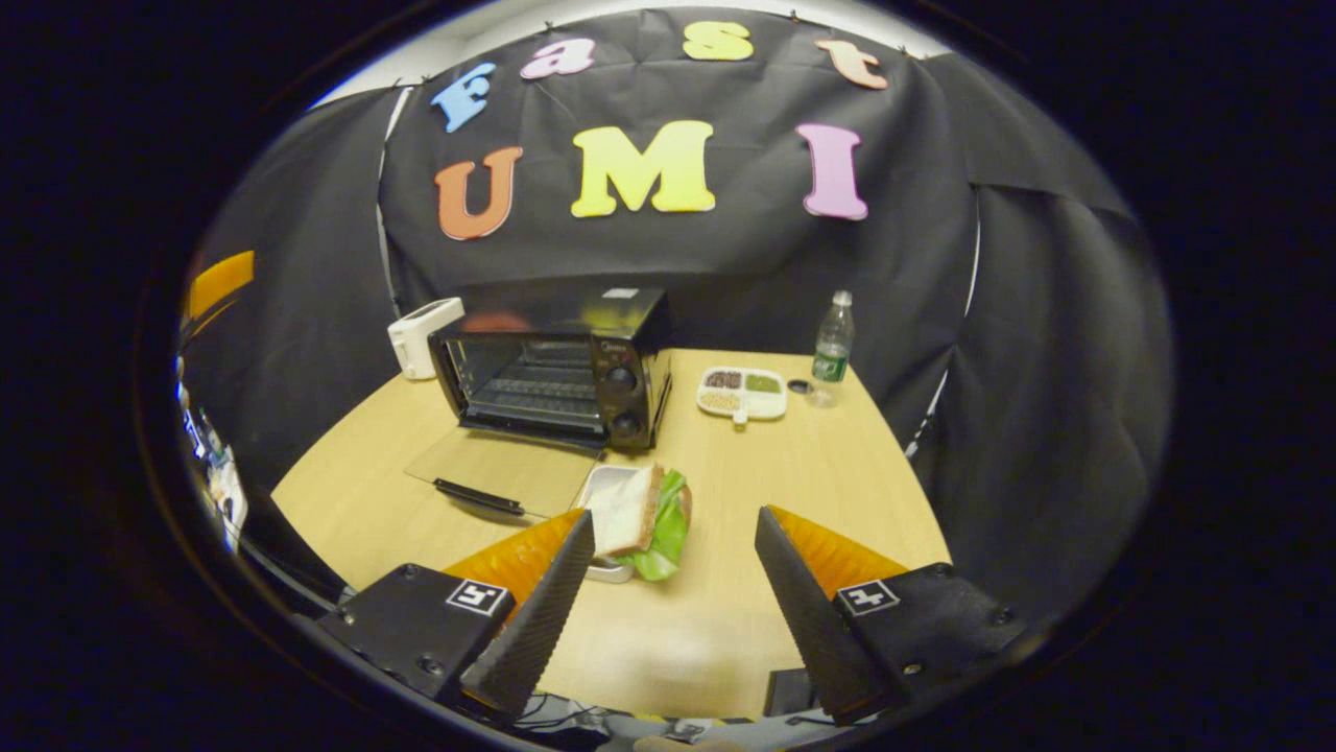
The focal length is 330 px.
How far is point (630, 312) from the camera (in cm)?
43.8
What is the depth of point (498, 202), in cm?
67.1
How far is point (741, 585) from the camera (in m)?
0.264
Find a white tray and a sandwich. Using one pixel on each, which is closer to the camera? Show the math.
White tray: pixel (763, 405), depth ≈ 53.1 cm
Sandwich: pixel (638, 508), depth ≈ 25.1 cm
Compare the depths: 25.1 < 53.1
Closer to the camera: sandwich
